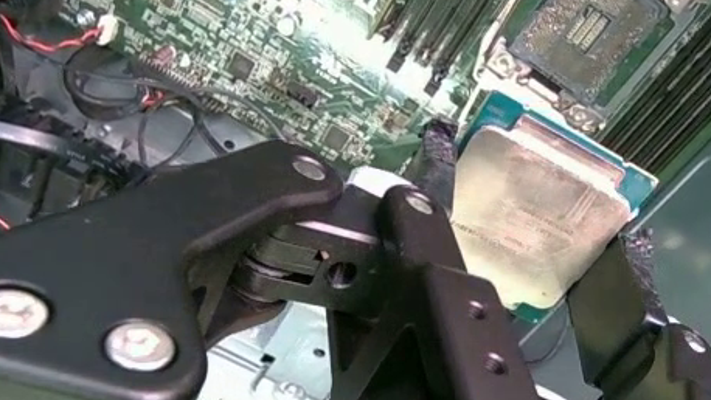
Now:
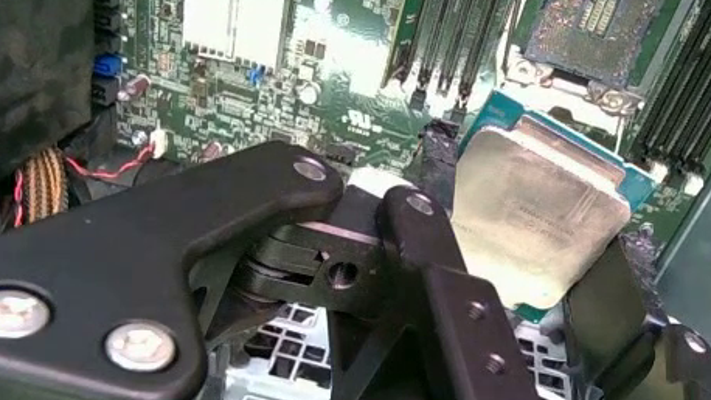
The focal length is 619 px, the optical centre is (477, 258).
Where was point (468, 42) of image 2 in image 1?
[458, 20]
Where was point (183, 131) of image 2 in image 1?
[138, 24]
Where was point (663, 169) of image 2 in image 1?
hidden
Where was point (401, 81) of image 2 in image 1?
[385, 39]
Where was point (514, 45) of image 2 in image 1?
[502, 37]
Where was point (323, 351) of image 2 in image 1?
hidden
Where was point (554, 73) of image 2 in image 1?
[532, 73]
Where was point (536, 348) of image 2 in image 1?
hidden
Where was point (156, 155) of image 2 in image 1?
[100, 41]
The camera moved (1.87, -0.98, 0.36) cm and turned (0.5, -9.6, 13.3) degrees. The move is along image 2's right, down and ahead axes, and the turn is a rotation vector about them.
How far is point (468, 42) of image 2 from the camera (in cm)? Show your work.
Match in image 1: (458, 20)
Lens distortion: small
With the camera's turn undone = (458, 20) rotated by (-0.5, 9.6, -13.3) degrees = (507, 25)
Disparity in x = 507 − 468 = 39 px
Pixels from centre = 507 − 477 = 30 px
Depth = (focal length × move right − pixels from centre × move ahead) / disparity = (619 × 1.87 − 30 × 0.36) / 39 = (1157.53 − 10.8) / 39 = 1146.73 / 39 = 29.4 cm
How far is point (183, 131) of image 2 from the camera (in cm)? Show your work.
Match in image 1: (138, 24)
Lens distortion: small
With the camera's turn undone = (138, 24) rotated by (-0.5, 9.6, -13.3) degrees = (223, 114)
Disparity in x = 223 − 183 = 40 px
Pixels from centre = 223 − 477 = -254 px
Depth = (focal length × move right − pixels from centre × move ahead) / disparity = (619 × 1.87 − (-254) × 0.36) / 40 = (1157.53 − (-91.44)) / 40 = 1248.97 / 40 = 31.2 cm
